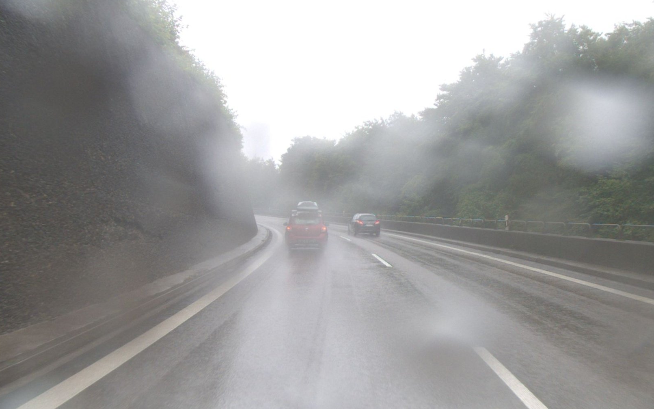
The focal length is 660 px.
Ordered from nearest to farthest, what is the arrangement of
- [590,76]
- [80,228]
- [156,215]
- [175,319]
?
1. [175,319]
2. [80,228]
3. [156,215]
4. [590,76]

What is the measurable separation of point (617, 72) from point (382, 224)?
16849mm

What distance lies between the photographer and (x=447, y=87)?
256 feet

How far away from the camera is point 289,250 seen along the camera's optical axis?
24.9 metres

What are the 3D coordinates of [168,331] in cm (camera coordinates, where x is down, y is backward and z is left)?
(161, -877, 210)

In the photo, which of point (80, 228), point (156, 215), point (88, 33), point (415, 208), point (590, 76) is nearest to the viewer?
point (80, 228)

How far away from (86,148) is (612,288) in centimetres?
1067

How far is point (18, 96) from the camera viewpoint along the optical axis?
9561 mm

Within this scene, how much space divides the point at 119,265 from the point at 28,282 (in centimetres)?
357

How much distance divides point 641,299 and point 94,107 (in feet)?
35.1

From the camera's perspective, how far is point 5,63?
919cm

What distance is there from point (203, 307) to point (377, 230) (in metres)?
33.0

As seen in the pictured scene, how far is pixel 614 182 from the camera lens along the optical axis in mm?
28955

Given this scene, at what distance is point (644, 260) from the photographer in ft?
50.8

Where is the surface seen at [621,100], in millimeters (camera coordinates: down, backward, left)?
(-5944, -38492, -17578)

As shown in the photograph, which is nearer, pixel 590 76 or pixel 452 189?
pixel 590 76

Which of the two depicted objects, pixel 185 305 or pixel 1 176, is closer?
pixel 1 176

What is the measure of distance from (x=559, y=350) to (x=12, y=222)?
6.79m

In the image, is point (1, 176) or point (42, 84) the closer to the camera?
point (1, 176)

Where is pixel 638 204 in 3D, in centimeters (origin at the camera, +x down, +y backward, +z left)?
(0, -2900, -1405)

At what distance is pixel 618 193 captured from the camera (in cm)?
2926

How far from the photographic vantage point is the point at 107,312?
937 cm

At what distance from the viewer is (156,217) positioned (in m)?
14.7
